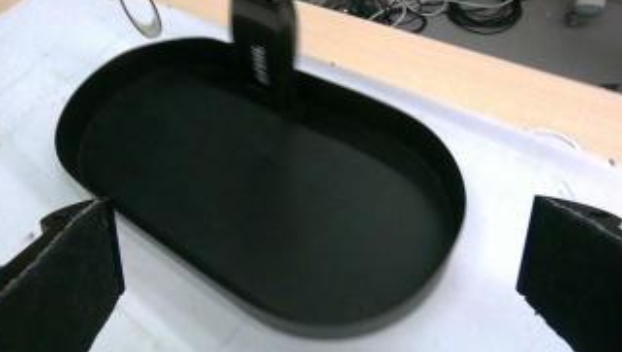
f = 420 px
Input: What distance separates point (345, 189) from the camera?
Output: ~274 mm.
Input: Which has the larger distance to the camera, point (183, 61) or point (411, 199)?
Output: Point (183, 61).
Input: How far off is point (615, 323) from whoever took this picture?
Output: ~76 mm.
